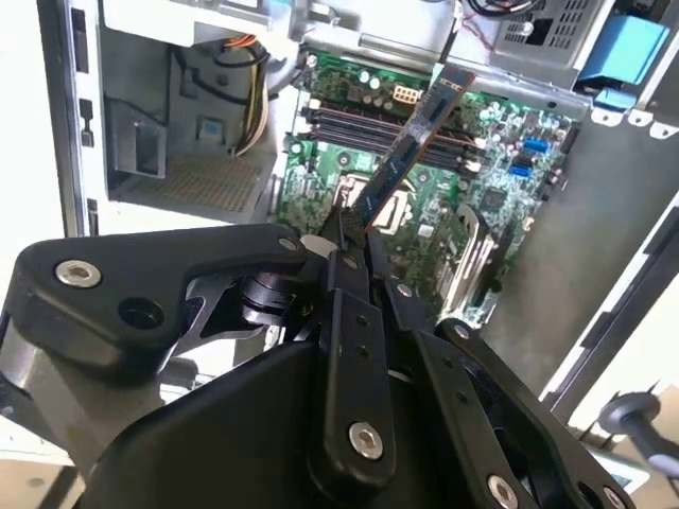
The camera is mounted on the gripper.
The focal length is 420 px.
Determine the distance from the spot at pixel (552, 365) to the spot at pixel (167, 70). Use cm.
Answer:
40.0
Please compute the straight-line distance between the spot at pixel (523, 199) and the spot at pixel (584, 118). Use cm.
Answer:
8.4
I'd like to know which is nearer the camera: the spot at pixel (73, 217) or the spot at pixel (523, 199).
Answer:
spot at pixel (73, 217)
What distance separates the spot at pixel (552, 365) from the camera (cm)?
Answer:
34.5
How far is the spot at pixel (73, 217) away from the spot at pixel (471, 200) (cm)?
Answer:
32.2
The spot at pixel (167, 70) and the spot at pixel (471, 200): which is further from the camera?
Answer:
spot at pixel (471, 200)
